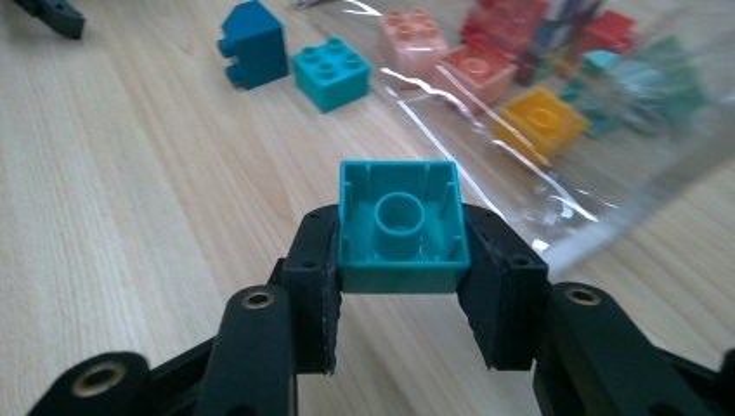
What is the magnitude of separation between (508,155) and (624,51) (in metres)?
0.098

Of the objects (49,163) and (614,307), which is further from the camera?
(49,163)

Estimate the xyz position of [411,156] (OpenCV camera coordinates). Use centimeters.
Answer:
(2.3, -2.6, 19.4)

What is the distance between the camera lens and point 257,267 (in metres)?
0.156

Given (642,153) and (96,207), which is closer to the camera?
(96,207)

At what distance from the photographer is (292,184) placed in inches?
7.11

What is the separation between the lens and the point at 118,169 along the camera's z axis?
0.180 metres

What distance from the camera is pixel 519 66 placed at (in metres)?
0.225

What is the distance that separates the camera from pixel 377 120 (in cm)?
20.8

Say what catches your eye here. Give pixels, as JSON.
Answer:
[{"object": "teal square plastic building brick", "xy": [399, 227]}]

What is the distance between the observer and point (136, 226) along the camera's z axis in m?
0.163

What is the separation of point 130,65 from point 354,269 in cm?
21.9

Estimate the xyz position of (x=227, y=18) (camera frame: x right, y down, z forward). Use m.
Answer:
(-0.075, -0.102, 0.202)

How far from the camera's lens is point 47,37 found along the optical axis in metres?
0.235

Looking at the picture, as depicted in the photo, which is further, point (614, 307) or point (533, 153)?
point (533, 153)

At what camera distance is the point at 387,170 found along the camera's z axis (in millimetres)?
100

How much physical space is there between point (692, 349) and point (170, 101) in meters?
0.269

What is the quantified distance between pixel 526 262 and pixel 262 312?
0.050m
